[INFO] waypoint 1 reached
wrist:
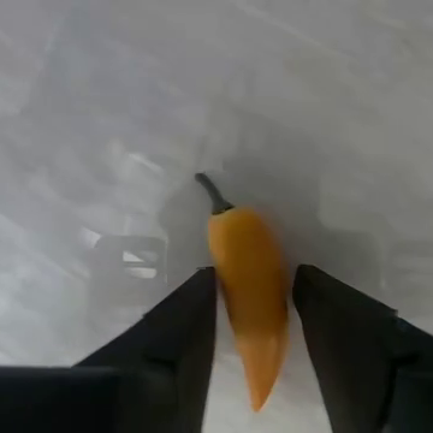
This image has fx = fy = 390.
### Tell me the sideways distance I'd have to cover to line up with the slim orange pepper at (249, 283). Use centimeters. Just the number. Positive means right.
-0.5

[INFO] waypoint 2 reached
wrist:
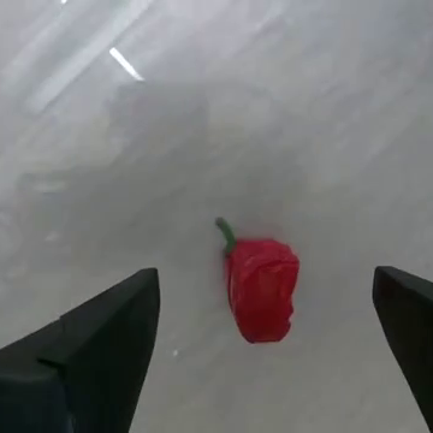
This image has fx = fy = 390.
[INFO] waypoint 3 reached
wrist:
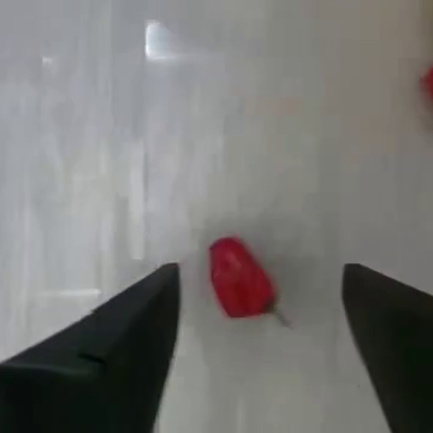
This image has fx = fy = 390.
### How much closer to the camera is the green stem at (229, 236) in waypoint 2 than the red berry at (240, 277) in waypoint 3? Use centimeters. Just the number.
2.1

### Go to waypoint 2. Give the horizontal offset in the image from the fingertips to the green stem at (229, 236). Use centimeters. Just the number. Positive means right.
-1.0

